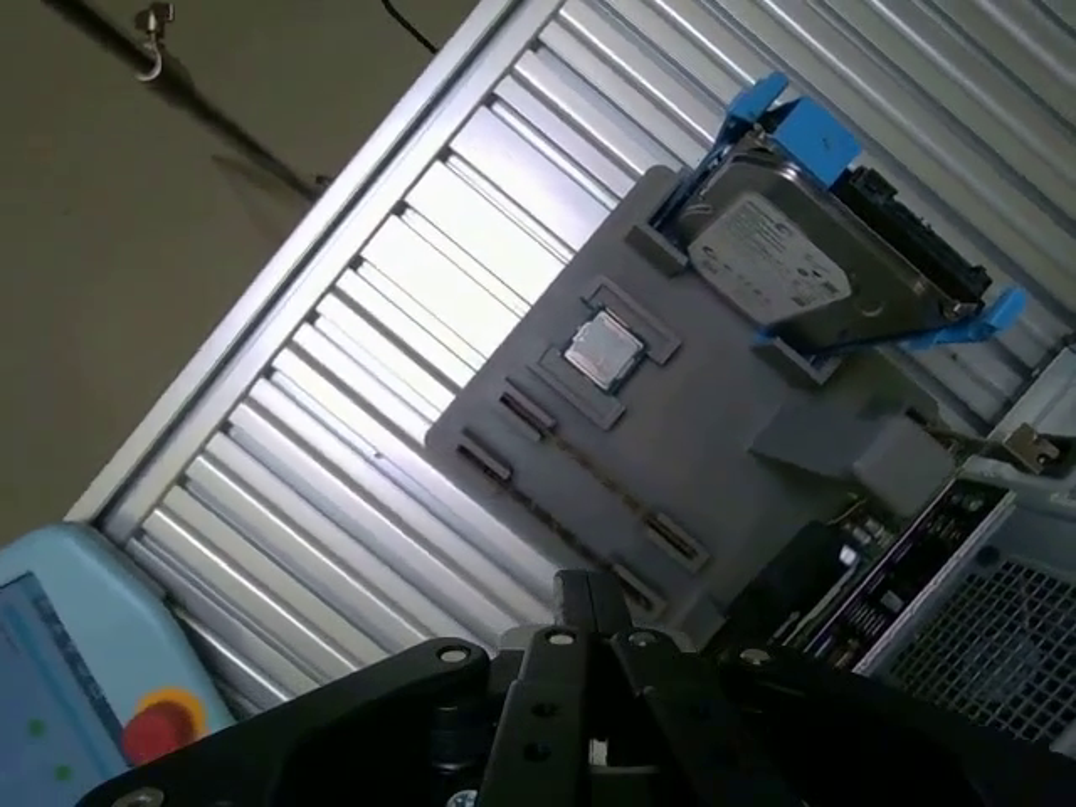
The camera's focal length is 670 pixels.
**Question:** Quick one: is the square silver processor chip under 5 cm wide? Write 1 for yes and 0 for no.
**Answer:** 1

**Question:** Estimate the distance between the camera and the red button. Answer in cm.
**Answer:** Approx. 33.2 cm.

**Question:** Can you tell how far the square silver processor chip is from the camera? Answer in cm.
**Answer:** Approx. 35.7 cm.

